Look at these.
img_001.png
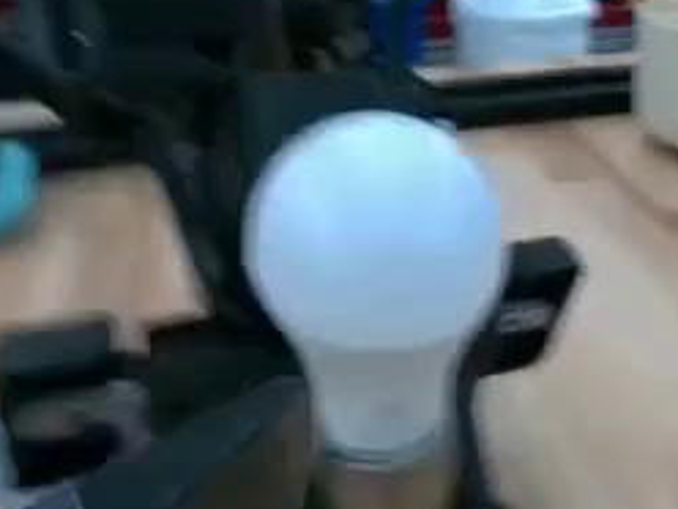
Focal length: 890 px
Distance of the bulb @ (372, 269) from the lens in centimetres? Maybe 18 centimetres.
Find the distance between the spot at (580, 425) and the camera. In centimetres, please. The depth is 32 centimetres.
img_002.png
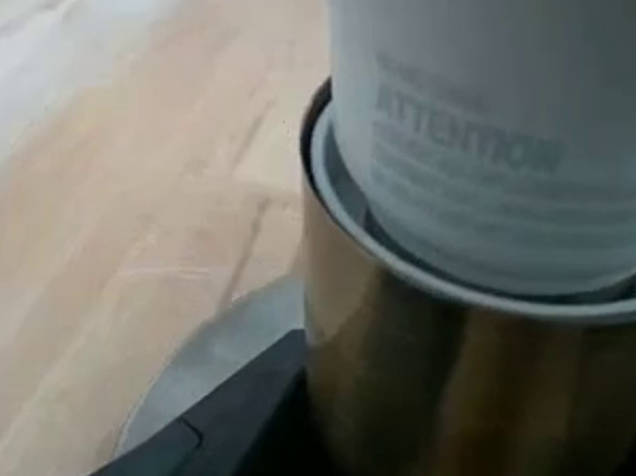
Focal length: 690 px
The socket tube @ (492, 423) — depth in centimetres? Depth: 6 centimetres.
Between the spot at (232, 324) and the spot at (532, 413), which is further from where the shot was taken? Farther: the spot at (232, 324)
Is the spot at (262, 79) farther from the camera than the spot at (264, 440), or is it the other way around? Farther: the spot at (262, 79)
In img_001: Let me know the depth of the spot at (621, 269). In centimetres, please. Maybe 42 centimetres.
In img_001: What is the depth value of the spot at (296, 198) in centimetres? Maybe 19 centimetres.
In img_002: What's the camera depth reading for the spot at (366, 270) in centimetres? Looks like 6 centimetres.
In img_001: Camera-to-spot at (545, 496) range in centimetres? 29 centimetres.
